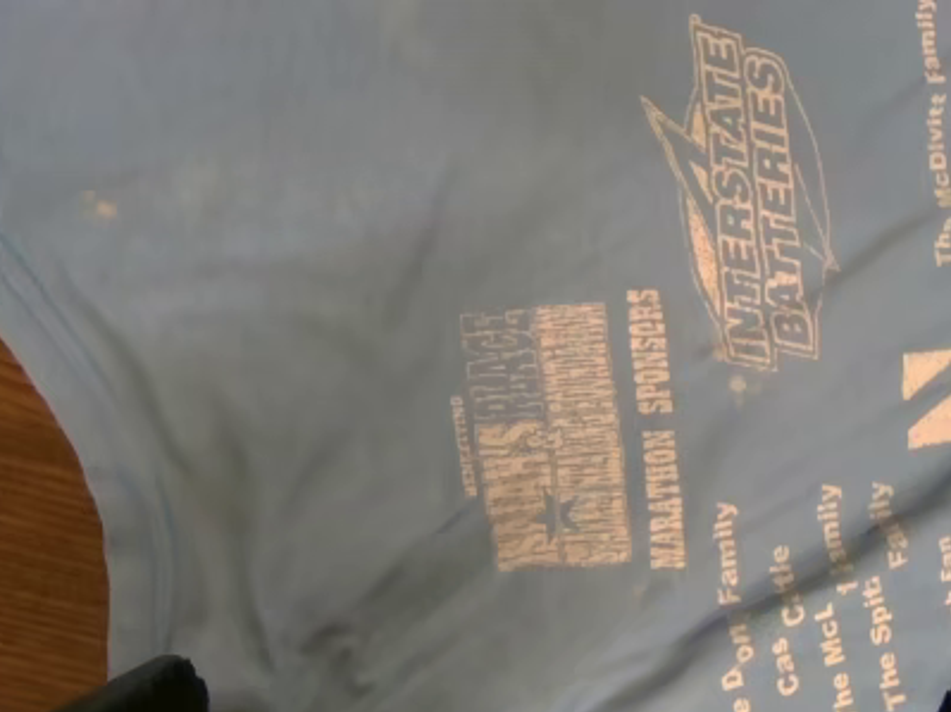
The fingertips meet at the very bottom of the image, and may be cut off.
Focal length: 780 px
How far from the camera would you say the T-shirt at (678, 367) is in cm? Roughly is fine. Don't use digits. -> twenty-six centimetres
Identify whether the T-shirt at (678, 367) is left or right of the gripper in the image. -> right
